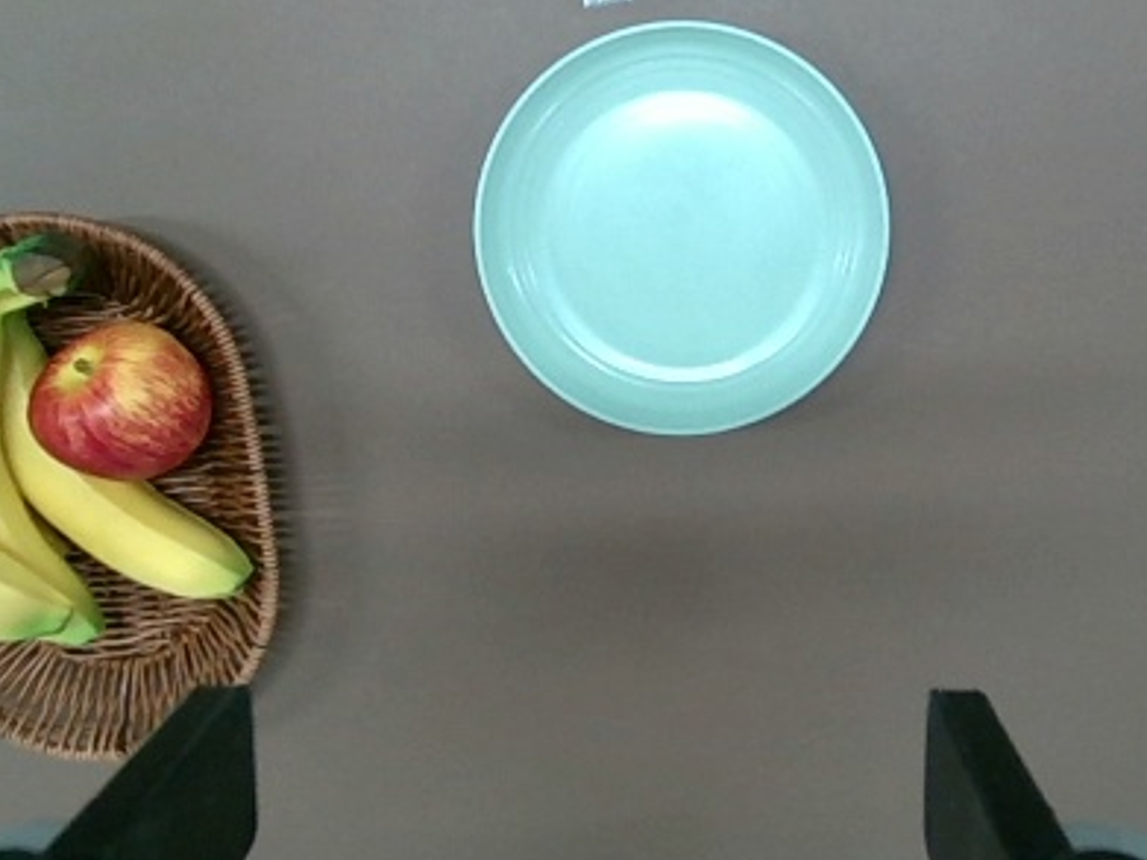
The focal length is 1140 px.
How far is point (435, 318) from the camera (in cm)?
57.7
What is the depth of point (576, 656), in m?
0.593
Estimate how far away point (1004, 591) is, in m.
0.578
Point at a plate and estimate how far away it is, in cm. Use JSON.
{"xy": [679, 203], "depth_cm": 56.0}
